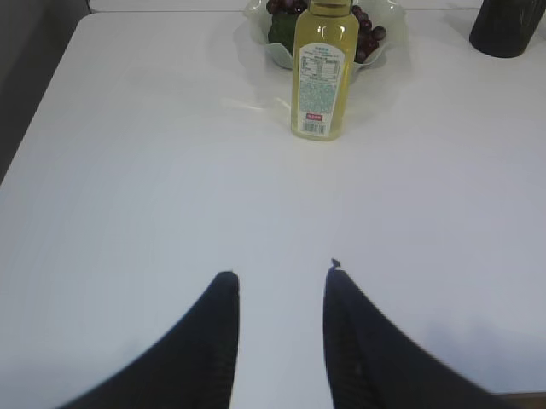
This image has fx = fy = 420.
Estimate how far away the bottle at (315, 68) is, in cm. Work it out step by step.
True size ≈ 5.8 cm
Edge pixels: (293, 66), (351, 72)
Size in pixels = √((351 − 293)² + (72 − 66)²) = 58 px
Depth = focal length × true size / size in pixels = 420 × 5.8 / 58 = 42.0 cm
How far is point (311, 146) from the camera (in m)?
0.49
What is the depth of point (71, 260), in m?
0.40
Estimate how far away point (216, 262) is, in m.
0.39
